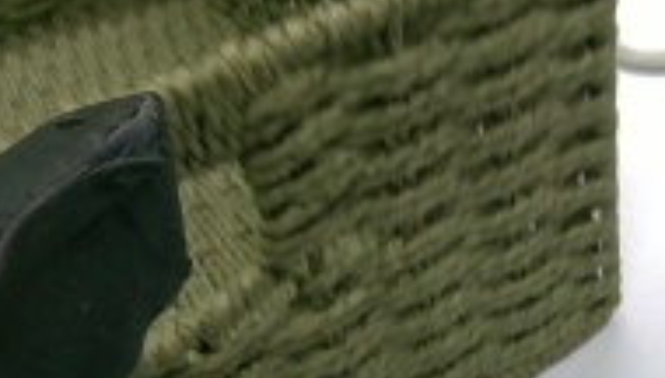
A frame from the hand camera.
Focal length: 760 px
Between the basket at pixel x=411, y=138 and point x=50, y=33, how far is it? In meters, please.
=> ~0.364 m
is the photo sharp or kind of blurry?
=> it's fairly soft and a bit blurry.
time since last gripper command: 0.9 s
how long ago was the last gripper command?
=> 0.9 s ago
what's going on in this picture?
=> a dark gripper finger is up against an olive green woven basket, with a pale surface behind it.
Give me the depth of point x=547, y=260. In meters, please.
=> ~0.186 m
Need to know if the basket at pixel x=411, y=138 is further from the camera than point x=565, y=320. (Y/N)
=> N
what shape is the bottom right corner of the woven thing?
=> it's a rounded corner.
